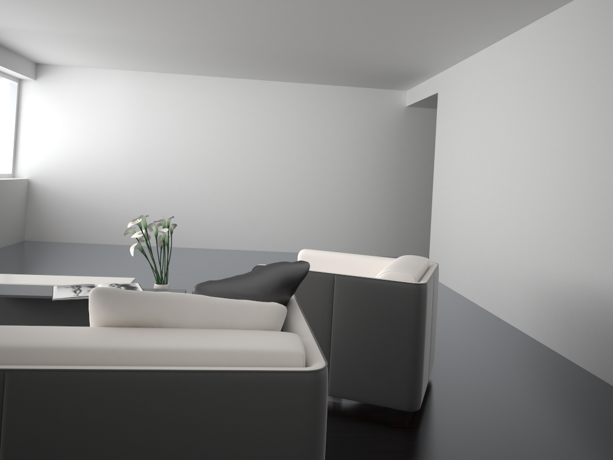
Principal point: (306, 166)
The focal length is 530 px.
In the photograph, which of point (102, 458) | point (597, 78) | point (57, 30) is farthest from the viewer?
point (57, 30)

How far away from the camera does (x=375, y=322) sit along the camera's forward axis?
8.41 feet

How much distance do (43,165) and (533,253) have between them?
21.2 ft

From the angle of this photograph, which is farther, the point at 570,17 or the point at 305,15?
the point at 305,15

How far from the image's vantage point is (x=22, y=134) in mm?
7423

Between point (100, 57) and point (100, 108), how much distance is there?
1.02 m

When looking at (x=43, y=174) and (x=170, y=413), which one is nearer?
(x=170, y=413)

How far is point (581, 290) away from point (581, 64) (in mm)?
1531

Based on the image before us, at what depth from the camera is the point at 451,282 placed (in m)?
5.74

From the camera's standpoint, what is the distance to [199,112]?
25.1 ft

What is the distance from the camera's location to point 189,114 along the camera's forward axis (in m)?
7.64

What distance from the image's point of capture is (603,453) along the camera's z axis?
91.3 inches

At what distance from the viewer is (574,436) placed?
2456 millimetres

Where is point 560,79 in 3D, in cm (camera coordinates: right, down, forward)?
(187, -64, 388)

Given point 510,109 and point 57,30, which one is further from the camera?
point 57,30

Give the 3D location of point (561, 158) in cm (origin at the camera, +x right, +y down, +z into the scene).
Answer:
(184, -6, 380)

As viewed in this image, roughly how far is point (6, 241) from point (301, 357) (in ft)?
22.2

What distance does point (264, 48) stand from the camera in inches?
226

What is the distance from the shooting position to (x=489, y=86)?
5078 millimetres

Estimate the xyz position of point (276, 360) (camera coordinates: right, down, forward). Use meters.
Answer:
(-0.08, 0.50, 1.35)

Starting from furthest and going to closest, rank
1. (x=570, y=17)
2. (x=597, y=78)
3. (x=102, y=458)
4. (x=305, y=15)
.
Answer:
(x=305, y=15) > (x=570, y=17) > (x=597, y=78) > (x=102, y=458)

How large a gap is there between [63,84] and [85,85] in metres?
0.30

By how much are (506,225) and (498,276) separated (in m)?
0.47
